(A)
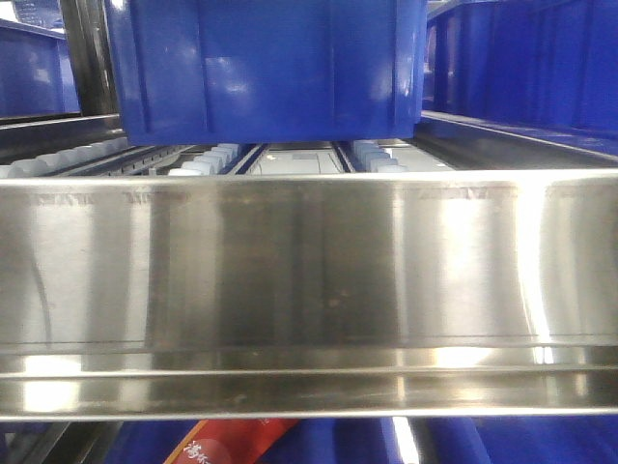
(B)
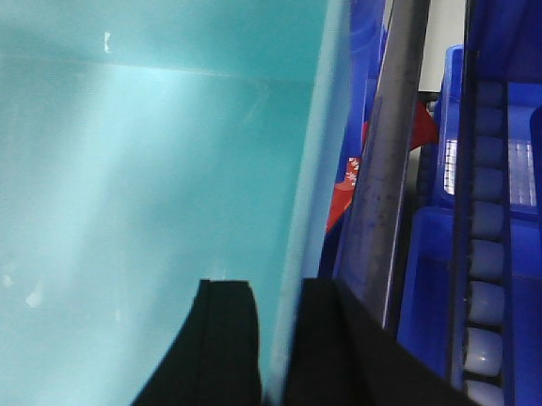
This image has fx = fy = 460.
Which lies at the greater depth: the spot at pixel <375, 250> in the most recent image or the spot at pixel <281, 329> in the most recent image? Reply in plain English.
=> Between the spot at pixel <375, 250> in the most recent image and the spot at pixel <281, 329> in the most recent image, the more distant from the lens is the spot at pixel <375, 250> in the most recent image.
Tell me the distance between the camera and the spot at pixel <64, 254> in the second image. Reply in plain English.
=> From the lens, the spot at pixel <64, 254> in the second image is about 22.5 centimetres away.
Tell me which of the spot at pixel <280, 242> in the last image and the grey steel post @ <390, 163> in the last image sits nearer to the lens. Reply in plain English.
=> From the camera's viewpoint, the closer of the spot at pixel <280, 242> in the last image and the grey steel post @ <390, 163> in the last image is the spot at pixel <280, 242> in the last image.
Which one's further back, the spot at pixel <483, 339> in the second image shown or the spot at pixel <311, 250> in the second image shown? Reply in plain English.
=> Between the spot at pixel <483, 339> in the second image shown and the spot at pixel <311, 250> in the second image shown, the one lying at greater depth is the spot at pixel <483, 339> in the second image shown.
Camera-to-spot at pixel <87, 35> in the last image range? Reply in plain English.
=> From where the picture was taken, the spot at pixel <87, 35> in the last image is about 23.6 centimetres away.
